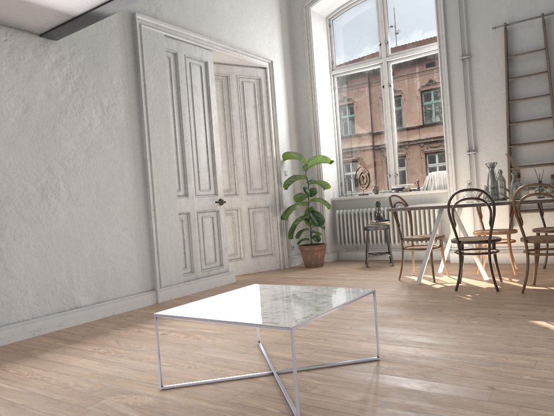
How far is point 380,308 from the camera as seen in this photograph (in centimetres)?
390

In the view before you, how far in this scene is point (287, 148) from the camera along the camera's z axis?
702 cm

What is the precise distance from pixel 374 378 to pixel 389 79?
5.42 m

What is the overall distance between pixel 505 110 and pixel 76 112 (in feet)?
15.4

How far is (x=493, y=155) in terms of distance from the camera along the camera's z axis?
5743mm

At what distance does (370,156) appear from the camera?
283 inches

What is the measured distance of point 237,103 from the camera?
6440 mm

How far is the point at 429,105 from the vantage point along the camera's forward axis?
664 centimetres

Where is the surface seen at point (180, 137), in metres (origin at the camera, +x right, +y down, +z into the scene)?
(-1.07, -0.82, 5.32)

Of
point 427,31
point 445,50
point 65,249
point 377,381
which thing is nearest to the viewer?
point 377,381

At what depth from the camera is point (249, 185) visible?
652 cm

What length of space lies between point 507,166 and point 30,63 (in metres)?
5.09

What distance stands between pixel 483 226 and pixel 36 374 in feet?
15.0

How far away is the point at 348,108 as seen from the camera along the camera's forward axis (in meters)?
7.34

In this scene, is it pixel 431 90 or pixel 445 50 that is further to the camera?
pixel 431 90

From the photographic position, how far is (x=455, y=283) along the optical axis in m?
4.71

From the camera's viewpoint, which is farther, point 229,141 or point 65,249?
point 229,141

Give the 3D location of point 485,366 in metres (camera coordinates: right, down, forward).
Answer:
(1.06, 0.79, 2.45)

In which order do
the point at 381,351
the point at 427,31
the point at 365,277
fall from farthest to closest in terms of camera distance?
the point at 427,31, the point at 365,277, the point at 381,351

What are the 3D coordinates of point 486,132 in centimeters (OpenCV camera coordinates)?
(252, -96, 577)

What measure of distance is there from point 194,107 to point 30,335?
2.95 metres

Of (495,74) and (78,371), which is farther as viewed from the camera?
(495,74)

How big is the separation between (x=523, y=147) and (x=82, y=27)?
15.7 feet
